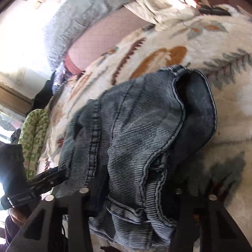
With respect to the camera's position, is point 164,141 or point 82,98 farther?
point 82,98

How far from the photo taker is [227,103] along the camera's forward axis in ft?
0.324

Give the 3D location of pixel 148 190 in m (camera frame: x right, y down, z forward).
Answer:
(0.015, 0.043, 0.071)

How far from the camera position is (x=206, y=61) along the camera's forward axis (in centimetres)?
14.1

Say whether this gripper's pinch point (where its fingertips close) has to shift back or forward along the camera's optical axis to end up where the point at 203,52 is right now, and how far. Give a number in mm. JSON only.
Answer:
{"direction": "forward", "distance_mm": 24}

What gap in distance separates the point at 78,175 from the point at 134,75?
221 mm

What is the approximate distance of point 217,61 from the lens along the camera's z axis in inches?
4.98

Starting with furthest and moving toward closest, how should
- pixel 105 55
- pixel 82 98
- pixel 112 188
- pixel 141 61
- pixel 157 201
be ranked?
pixel 105 55 > pixel 82 98 > pixel 141 61 > pixel 112 188 > pixel 157 201

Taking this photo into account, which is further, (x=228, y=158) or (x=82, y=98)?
(x=82, y=98)

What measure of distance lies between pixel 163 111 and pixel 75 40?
0.663m

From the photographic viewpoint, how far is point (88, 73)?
0.510 meters

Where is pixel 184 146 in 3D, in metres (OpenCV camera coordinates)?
(0.049, 0.016, 0.090)

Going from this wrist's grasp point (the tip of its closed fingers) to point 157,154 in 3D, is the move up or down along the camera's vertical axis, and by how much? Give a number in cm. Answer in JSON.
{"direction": "up", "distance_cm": 2.8}

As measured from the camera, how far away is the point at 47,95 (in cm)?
74.6

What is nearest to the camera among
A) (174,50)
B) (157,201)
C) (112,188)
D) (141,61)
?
(157,201)

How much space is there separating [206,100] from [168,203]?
0.093 metres

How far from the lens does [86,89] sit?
0.413m

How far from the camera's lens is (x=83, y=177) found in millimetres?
128

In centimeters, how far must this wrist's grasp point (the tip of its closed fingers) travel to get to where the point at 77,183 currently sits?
7.0

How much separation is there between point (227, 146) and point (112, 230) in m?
0.137

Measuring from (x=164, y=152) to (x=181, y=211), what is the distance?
0.043 m

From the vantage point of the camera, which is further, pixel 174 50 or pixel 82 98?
pixel 82 98

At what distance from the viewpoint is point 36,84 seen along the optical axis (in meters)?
0.985

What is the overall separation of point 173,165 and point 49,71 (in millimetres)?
1242

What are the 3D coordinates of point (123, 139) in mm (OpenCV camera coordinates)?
(-2, 11, 97)

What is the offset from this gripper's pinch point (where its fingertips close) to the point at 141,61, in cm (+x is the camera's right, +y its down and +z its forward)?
(3.2, -20.4, 13.1)

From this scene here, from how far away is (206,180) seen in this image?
0.084m
